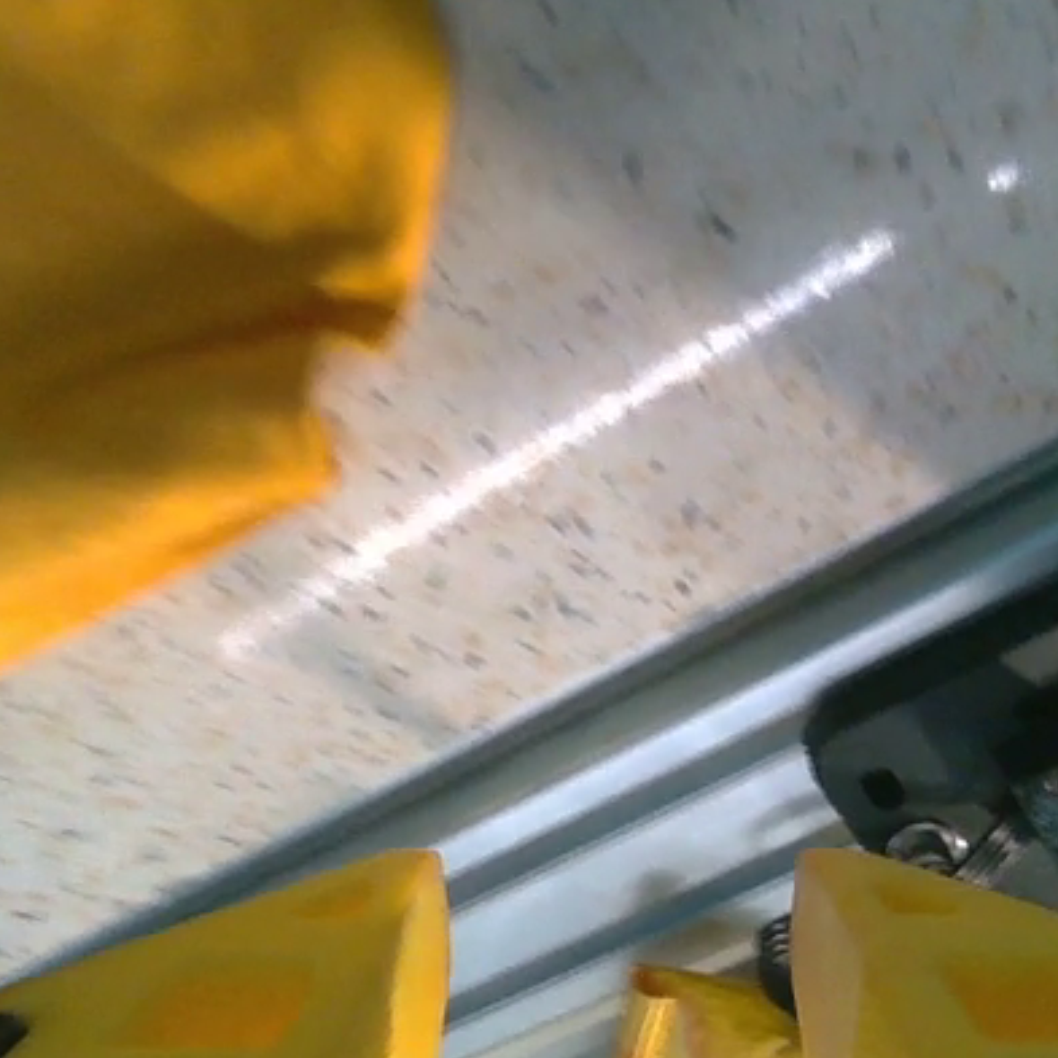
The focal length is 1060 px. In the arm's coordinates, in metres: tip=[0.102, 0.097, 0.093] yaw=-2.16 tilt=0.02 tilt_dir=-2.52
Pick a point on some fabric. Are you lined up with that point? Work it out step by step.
Fabric: pixel (95, 125)
Going straight down, the gripper lands at: (607, 487)
Error right in the image ≈ -0.065 m
Error up in the image ≈ 0.058 m
Image right, in the arm's axes = (cos(yaw), sin(yaw)) = (cos(-2.16), sin(-2.16)) = (-0.556, -0.831)
Image up, in the arm's axes = (-sin(yaw), cos(yaw)) = (0.831, -0.556)
Move = error right × image right + error up × image up = -0.065 × (-0.556, -0.831) + 0.058 × (0.831, -0.556) = (0.084, 0.022) m
Goal = tip + move = (0.102, 0.097) + (0.084, 0.022) = (0.186, 0.119) m
Distance to move = √(0.084² + 0.022²) = 0.087 m
Lined up (within 0.02 m)? 0.087 ≥ 0.02, so no
